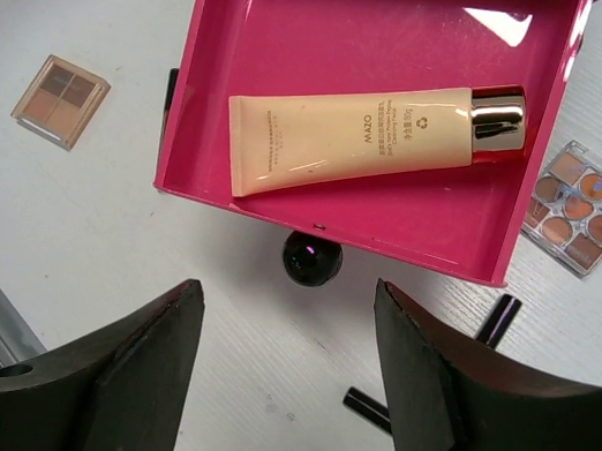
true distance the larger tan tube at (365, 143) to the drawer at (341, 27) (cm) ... 7
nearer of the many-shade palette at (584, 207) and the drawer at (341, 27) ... drawer
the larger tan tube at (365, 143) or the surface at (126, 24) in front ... larger tan tube at (365, 143)
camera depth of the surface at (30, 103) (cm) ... 41
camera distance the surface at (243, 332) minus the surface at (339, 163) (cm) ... 11
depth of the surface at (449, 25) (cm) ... 22
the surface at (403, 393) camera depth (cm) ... 11
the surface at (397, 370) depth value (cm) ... 11
